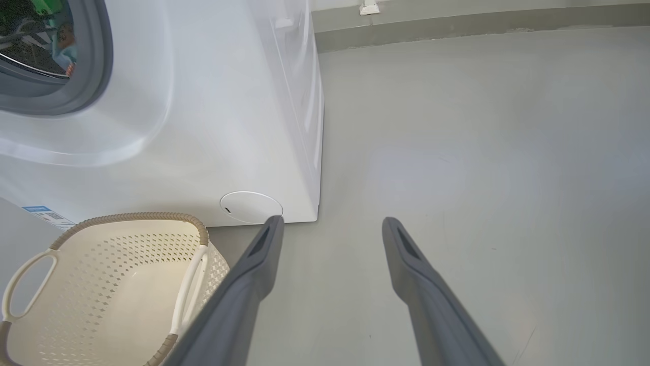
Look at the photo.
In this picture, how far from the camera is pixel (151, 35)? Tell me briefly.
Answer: Seen from the camera, pixel (151, 35) lies at a depth of 215mm.
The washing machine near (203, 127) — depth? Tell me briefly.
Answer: The camera is separated from the washing machine near (203, 127) by 279mm.
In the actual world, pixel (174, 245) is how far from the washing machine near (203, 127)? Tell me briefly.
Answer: As the crow flies, pixel (174, 245) to the washing machine near (203, 127) is 238mm.
